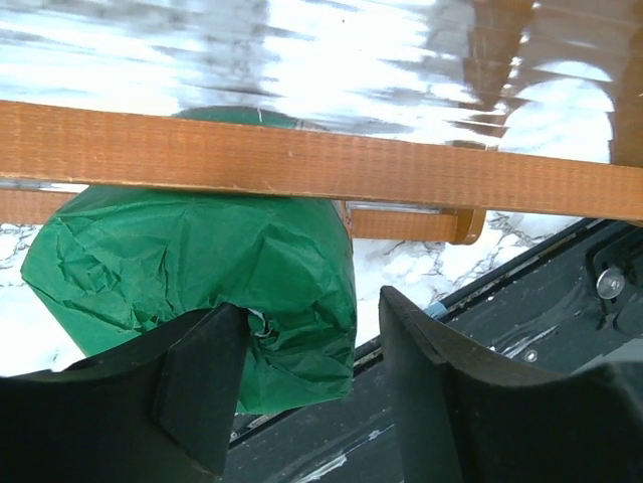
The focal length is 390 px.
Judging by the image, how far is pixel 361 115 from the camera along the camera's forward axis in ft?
0.90

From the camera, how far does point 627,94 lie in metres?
0.32

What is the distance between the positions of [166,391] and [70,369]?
0.02 m

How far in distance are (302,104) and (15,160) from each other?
0.19m

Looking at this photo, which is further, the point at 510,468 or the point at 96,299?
the point at 96,299

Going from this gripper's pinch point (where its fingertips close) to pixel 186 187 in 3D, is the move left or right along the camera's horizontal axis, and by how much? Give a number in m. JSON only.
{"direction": "left", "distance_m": 0.034}

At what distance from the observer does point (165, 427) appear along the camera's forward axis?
78 mm

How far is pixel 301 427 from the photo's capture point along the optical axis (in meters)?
0.33

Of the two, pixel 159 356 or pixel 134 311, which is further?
pixel 134 311

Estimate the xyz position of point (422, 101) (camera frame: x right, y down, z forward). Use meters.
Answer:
(0.071, -0.104, 0.282)

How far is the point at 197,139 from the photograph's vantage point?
11.2 cm

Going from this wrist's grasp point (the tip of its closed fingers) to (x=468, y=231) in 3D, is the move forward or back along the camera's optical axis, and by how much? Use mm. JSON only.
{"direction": "forward", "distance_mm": 126}

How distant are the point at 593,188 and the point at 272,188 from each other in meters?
0.12

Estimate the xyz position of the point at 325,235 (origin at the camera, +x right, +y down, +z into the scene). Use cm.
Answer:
(0.0, -0.3, 12.5)

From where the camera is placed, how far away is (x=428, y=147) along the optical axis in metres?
0.13

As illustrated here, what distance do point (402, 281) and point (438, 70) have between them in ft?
0.52

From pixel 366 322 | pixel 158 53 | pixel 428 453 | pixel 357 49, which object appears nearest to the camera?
pixel 428 453

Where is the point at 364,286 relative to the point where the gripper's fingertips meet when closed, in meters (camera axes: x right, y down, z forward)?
(0.038, 0.013, 0.160)

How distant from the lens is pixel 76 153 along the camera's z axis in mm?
106

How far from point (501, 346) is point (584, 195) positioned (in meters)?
0.25

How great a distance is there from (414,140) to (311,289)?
0.665ft

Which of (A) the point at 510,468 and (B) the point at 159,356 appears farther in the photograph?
(B) the point at 159,356

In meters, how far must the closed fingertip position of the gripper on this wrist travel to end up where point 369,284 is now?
0.17

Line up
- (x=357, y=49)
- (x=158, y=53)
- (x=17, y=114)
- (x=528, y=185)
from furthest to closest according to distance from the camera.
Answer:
(x=357, y=49), (x=158, y=53), (x=528, y=185), (x=17, y=114)

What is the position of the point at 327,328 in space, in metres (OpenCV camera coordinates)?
(0.001, 0.026, 0.127)

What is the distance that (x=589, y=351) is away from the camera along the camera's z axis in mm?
375

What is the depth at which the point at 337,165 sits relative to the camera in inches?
4.77
